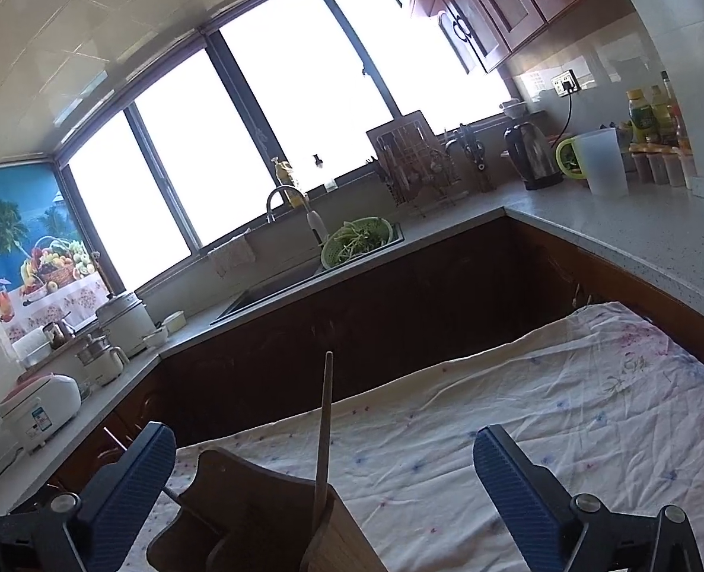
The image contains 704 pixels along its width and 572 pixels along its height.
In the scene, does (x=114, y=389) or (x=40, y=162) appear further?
(x=40, y=162)

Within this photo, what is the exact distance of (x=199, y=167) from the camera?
186.3 centimetres

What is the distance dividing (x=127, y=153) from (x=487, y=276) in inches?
82.21

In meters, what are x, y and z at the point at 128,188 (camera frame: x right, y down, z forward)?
(-1.356, -0.640, 1.903)

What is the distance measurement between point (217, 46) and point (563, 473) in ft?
7.347

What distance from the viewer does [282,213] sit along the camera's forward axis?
1702 millimetres

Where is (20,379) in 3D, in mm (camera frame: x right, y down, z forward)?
(-1443, 371, 1063)

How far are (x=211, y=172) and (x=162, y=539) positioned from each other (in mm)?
1971

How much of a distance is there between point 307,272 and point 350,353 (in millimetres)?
449

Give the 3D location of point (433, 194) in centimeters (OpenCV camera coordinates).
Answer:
(34.6, -38.5, 148.2)

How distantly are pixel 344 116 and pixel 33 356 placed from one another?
6.299 feet

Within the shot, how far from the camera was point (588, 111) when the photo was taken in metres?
1.059

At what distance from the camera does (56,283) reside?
1.581 metres

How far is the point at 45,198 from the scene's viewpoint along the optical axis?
5.424ft

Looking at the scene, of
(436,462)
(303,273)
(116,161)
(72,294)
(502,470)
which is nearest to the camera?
(502,470)

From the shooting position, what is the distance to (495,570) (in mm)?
205

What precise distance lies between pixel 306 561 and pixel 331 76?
6.412 ft

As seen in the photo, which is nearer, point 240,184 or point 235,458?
point 235,458

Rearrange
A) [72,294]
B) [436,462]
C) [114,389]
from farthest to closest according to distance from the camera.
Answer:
[72,294] > [114,389] > [436,462]

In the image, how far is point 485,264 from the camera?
113.4 cm

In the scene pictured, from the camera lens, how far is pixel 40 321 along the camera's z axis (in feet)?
4.549

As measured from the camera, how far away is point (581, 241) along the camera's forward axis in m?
0.607

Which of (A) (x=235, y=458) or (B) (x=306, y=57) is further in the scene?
(B) (x=306, y=57)
